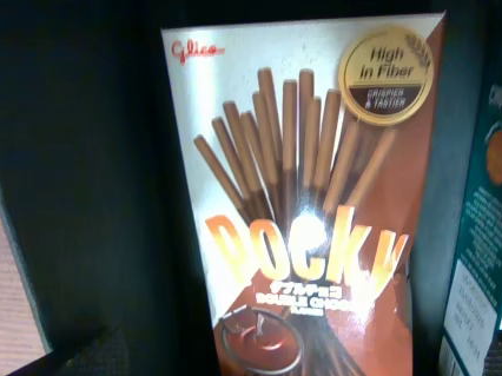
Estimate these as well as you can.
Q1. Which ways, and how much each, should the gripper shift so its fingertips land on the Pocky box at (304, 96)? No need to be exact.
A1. 0.00 m right, 0.05 m up and 0.04 m forward, relative to the hand.

